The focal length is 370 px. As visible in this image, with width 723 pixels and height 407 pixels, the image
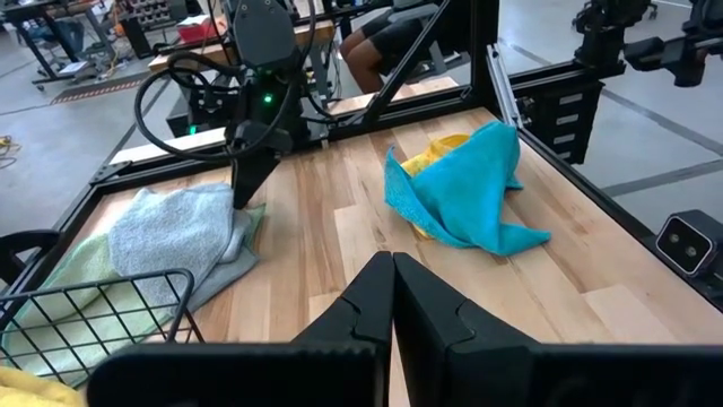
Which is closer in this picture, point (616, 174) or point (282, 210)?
point (282, 210)

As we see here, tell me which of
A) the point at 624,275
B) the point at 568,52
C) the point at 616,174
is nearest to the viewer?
the point at 624,275

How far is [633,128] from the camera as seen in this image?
2213mm

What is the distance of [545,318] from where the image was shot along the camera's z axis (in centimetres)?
33.8

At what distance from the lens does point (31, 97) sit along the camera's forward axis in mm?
4596

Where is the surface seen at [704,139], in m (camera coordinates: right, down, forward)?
(1.887, -0.373, 2.007)

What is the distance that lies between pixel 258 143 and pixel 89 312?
281mm

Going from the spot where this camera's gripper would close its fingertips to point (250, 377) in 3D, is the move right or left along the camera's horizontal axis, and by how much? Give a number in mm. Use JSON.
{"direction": "left", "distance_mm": 21}

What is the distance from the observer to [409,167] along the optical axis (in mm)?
516

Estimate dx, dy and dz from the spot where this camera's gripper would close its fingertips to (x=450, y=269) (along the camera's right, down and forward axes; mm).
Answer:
(85, 50, 294)

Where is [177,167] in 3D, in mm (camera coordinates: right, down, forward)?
(-342, -72, 668)

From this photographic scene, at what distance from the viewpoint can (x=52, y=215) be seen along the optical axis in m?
2.30

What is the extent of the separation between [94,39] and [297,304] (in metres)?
6.25

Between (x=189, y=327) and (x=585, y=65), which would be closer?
(x=189, y=327)

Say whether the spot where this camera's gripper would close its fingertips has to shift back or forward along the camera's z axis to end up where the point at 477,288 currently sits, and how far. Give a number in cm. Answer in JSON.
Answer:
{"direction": "forward", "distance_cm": 26.8}

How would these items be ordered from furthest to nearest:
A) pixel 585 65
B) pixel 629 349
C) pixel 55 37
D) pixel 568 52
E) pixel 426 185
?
pixel 55 37 > pixel 568 52 > pixel 585 65 > pixel 426 185 > pixel 629 349

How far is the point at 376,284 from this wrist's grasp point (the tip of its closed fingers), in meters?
0.03

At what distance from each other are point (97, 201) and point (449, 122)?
645 millimetres

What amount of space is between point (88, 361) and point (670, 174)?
2.37 meters

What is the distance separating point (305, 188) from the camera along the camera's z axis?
580mm

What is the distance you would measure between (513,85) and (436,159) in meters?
0.36

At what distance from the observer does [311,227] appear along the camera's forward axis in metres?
0.50

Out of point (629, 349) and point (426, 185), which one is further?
point (426, 185)

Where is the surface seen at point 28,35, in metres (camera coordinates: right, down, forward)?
(-4.168, -2.127, 4.508)

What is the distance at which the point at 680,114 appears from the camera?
223.5 cm

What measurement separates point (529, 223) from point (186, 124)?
6.503 feet

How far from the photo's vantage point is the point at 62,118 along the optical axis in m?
3.81
